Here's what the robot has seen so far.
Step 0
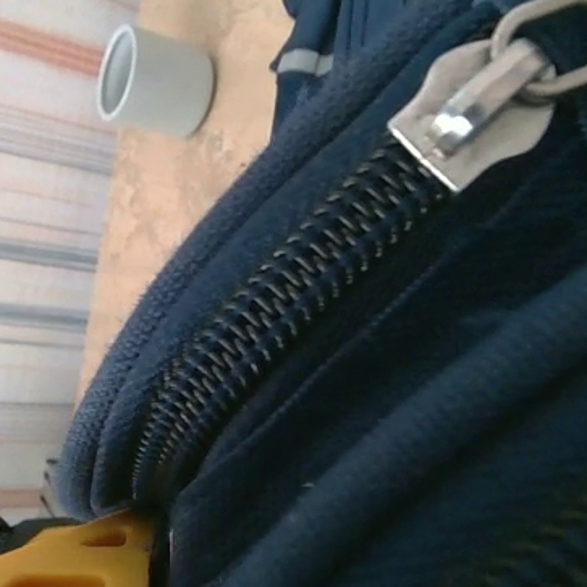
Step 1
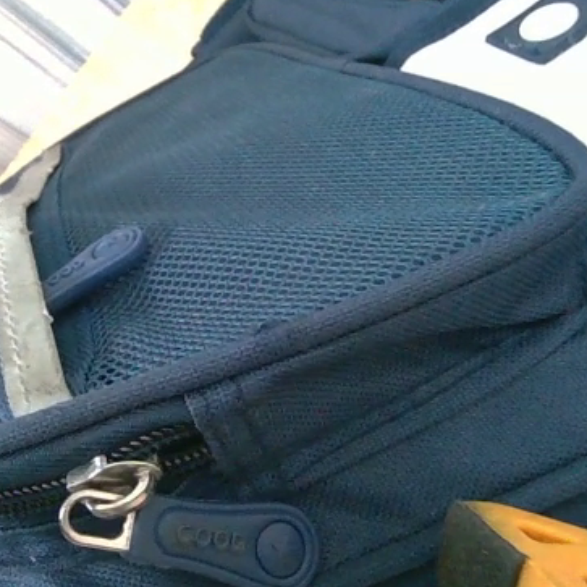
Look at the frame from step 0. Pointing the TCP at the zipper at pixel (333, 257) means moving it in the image up.
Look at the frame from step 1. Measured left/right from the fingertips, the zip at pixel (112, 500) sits 17 mm left.
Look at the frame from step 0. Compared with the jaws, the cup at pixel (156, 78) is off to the left.
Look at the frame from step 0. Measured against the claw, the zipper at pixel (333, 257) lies right.
